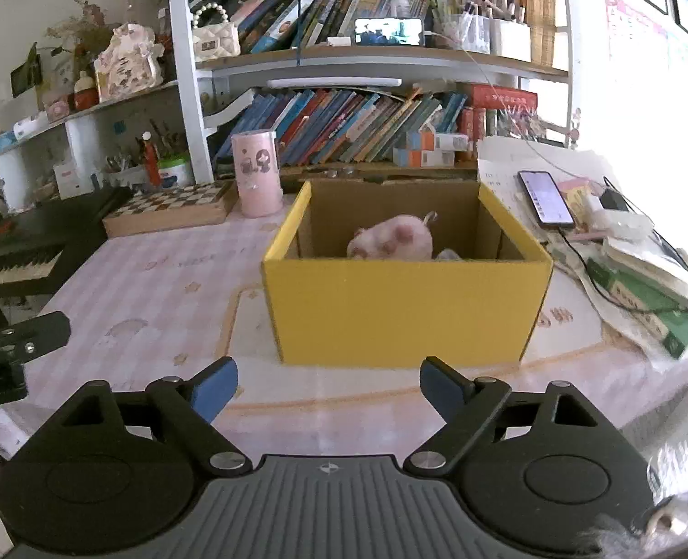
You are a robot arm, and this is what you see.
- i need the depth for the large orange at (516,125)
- I can't find the large orange in this picture.
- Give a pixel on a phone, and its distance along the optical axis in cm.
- (545,196), 54.2 cm
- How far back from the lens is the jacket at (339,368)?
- This photo doesn't show any jacket.
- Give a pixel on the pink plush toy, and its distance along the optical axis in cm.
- (392,242), 40.2 cm
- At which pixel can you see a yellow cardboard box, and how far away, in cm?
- (403,310), 27.2 cm
